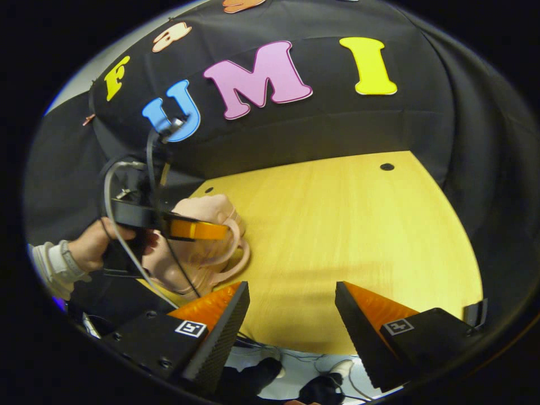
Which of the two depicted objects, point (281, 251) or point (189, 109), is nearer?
point (281, 251)

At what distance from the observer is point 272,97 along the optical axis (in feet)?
1.843

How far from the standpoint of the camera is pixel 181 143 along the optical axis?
31.47 inches

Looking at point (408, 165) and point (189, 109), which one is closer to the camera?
point (408, 165)

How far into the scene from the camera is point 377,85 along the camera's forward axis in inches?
16.66

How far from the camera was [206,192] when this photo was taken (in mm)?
919

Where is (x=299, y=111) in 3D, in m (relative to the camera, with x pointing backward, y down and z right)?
(-0.587, -0.386, 0.102)

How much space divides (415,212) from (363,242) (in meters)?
0.177

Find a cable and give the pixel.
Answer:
(107, 195)

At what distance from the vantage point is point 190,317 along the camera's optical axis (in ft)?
0.264

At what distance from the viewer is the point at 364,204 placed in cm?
45.4

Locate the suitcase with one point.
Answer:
[205, 207]

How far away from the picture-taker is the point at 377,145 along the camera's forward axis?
24.04 inches

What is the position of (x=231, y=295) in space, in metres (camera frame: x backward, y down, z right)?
(-0.118, 0.080, -0.031)

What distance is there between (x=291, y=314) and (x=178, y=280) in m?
0.234

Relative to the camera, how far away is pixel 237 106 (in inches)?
24.07

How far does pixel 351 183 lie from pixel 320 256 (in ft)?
1.040

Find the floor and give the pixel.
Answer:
(297, 365)

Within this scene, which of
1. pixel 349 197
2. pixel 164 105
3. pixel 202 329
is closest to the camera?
pixel 202 329

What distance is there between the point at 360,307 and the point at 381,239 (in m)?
0.318
